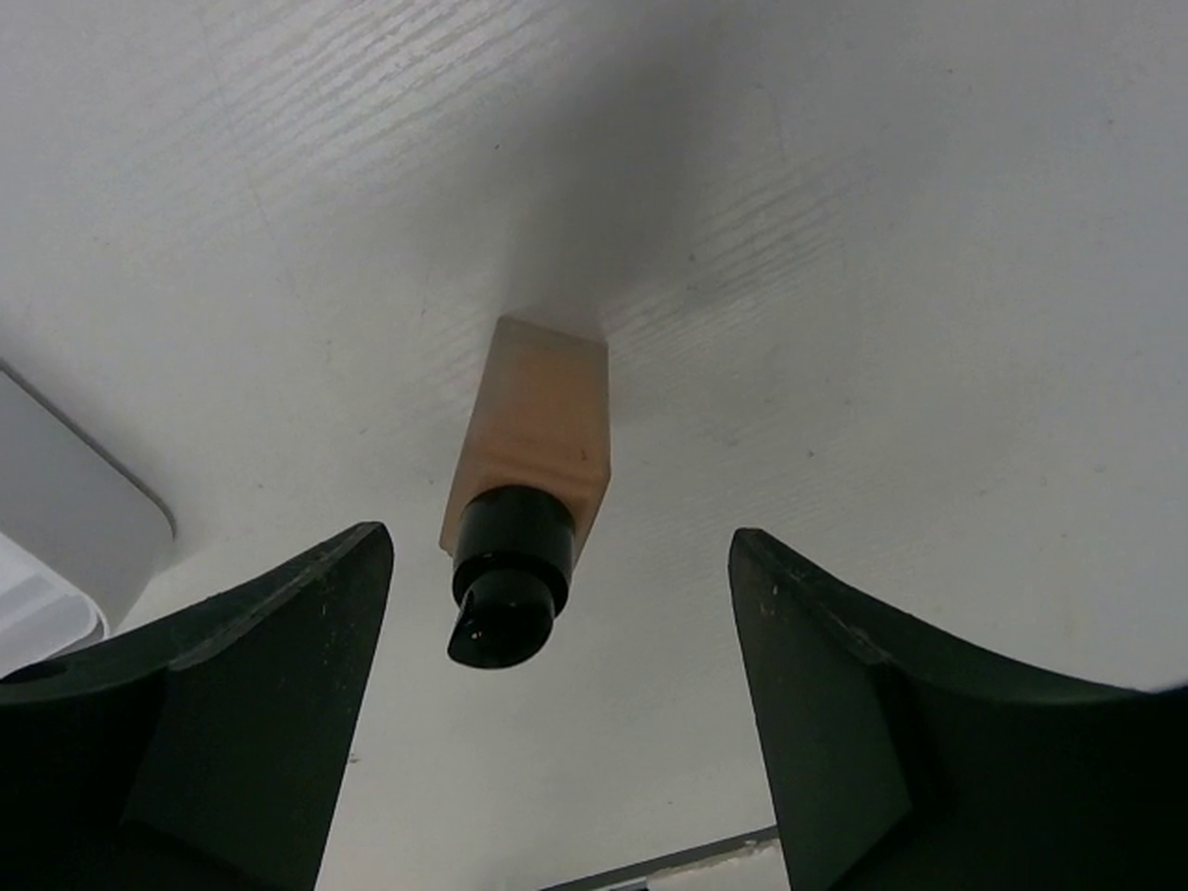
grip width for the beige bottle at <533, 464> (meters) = 0.030
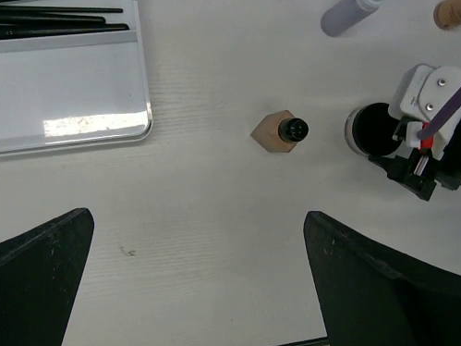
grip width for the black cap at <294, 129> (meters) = 0.026
